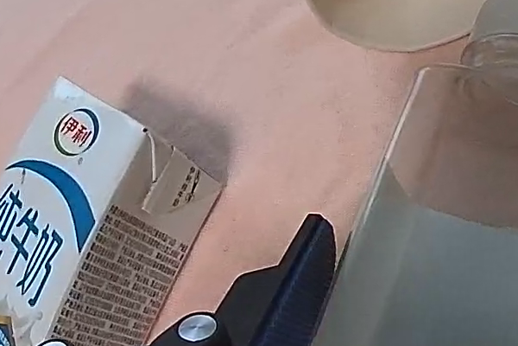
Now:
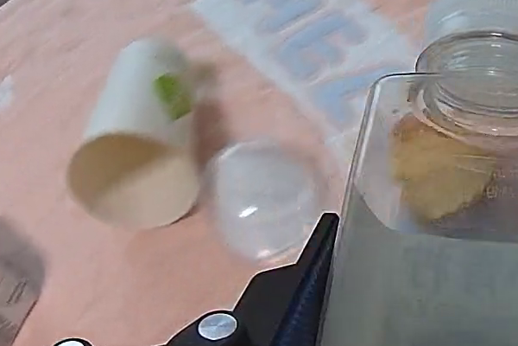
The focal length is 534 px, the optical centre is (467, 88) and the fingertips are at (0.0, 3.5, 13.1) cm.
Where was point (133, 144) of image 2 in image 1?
out of view
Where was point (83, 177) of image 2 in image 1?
out of view
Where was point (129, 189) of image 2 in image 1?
out of view
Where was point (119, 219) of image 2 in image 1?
[374, 36]
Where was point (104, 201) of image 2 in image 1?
[350, 7]
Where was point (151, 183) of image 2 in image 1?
out of view
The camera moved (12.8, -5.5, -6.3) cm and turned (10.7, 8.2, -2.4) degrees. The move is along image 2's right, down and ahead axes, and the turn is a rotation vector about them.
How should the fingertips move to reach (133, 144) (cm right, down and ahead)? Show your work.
Same point in image 1: out of view, so can't triangulate
Depth: about 20.1 cm
Right of the camera: about -14.7 cm
Down from the camera: about 2.5 cm
Offset = (right, down, depth) - fingertips = (-14.7, 2.5, 20.1) - (0.0, 3.5, 13.1) = (-14.7, -1.0, 7.0) cm
Between the fingers? no
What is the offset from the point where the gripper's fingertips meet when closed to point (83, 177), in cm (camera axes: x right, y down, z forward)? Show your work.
Same point in image 1: out of view, so can't triangulate
Depth: about 20.3 cm
Right of the camera: about -18.3 cm
Down from the camera: about 4.2 cm
Offset = (right, down, depth) - fingertips = (-18.3, 4.2, 20.3) - (0.0, 3.5, 13.1) = (-18.3, 0.7, 7.2) cm
Between the fingers? no
